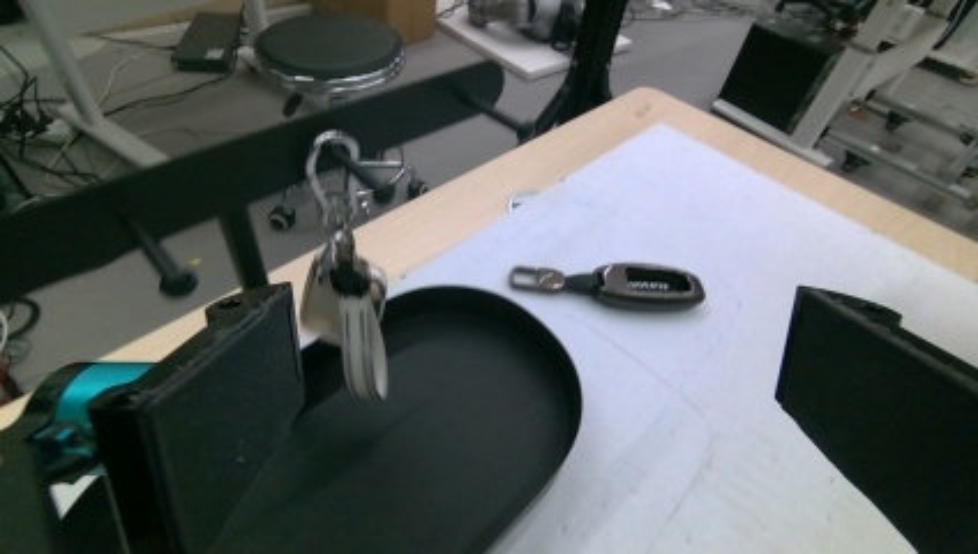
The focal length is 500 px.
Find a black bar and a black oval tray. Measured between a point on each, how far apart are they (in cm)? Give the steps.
Black bar: pixel (220, 174), depth ≈ 16.0 cm
Black oval tray: pixel (462, 428), depth ≈ 30.6 cm
Gap across the image ≈ 14.4 cm
Depth gap = 30.6 − 16.0 = 14.6 cm
Distance = √(gap across the image² + depth gap²) = √(14.4² + 14.6²) = 20.5 cm
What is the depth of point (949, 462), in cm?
6.4
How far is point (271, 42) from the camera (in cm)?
104.5
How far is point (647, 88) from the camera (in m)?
0.719
